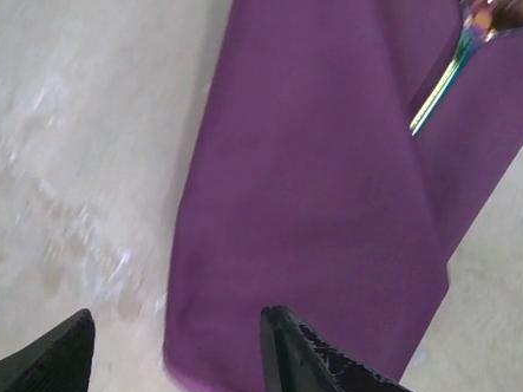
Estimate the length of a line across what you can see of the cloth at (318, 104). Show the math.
Real size ≈ 11.8 cm
Endpoints: (223, 48), (484, 203)
Apparent size = √((484 - 223)² + (203 - 48)²) = 304 px
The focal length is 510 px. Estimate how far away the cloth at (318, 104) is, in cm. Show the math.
Distance = focal length · real size / apparent size = 510 · 11.8 / 304 = 19.8 cm
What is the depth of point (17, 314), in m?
0.23
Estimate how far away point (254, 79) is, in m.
0.17
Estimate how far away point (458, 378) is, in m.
0.23
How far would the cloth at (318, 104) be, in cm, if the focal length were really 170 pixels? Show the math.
Distance = focal length · real size / apparent size = 170 · 11.8 / 304 = 6.6 cm
